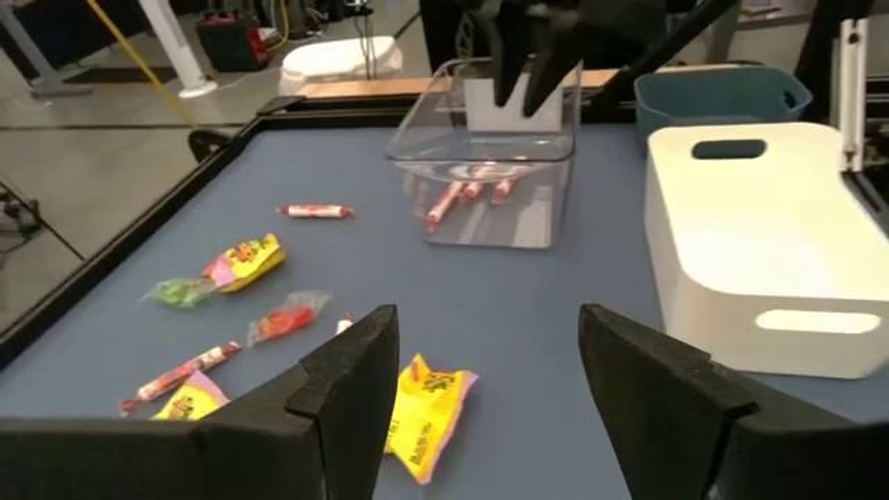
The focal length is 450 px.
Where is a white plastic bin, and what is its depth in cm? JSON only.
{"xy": [770, 245], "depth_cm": 36.9}
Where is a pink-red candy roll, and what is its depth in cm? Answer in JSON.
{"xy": [297, 210], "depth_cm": 50.2}
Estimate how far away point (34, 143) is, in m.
3.23
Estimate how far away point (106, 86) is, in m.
4.08
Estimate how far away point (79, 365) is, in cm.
38.1
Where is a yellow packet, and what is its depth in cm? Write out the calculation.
Pixel: (245, 263)
Endpoints: (214, 282), (277, 241)
Apparent span = sqrt((277 - 214)^2 + (282 - 241)^2) = 75 px
Physical span: about 6.8 cm
Distance = focal length * physical span / apparent span = 450 * 6.8 / 75 = 40.8 cm
